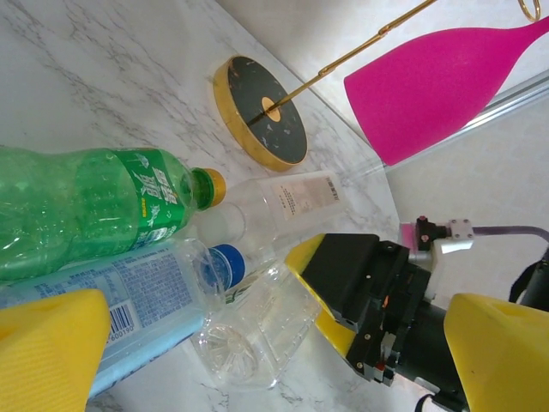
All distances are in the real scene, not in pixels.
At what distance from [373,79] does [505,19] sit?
1.598 feet

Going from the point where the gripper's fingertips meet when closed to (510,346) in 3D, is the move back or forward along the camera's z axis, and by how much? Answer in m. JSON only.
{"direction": "back", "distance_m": 0.025}

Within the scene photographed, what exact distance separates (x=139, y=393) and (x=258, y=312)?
8.4cm

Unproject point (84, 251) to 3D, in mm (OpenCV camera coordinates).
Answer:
(-88, 22, 156)

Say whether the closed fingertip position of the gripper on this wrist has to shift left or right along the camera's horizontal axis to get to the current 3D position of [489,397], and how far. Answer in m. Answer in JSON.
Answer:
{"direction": "right", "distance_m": 0.049}

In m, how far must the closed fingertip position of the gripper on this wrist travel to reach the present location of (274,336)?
0.142

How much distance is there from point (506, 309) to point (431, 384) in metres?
0.171

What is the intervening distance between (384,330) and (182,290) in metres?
0.145

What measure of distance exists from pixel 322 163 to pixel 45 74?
0.388 m

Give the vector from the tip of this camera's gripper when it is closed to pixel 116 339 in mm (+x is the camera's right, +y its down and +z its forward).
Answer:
(-67, 27, 46)

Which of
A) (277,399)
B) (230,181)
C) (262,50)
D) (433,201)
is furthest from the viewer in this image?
(433,201)

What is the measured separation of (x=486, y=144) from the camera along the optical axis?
2.396ft

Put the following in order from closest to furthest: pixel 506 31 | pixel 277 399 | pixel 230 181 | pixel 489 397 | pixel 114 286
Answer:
pixel 489 397
pixel 114 286
pixel 506 31
pixel 277 399
pixel 230 181

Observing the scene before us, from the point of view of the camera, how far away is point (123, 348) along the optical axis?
0.142 m

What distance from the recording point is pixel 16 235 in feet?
0.443

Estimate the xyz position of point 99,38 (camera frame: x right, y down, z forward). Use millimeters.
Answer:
(-144, -138, 275)

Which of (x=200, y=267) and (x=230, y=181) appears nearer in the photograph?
(x=200, y=267)

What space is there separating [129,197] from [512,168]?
2.508 feet

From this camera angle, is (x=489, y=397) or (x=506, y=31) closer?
(x=489, y=397)

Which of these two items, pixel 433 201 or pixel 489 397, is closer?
pixel 489 397

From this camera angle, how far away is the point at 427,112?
0.753 ft

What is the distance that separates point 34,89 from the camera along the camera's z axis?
21.6cm

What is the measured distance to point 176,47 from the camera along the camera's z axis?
35.3 centimetres

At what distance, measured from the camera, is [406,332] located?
21.0cm

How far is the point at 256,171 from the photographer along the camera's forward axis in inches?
15.04

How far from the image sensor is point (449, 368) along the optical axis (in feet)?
0.686

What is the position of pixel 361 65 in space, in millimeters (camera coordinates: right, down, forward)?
(159, -251, 603)
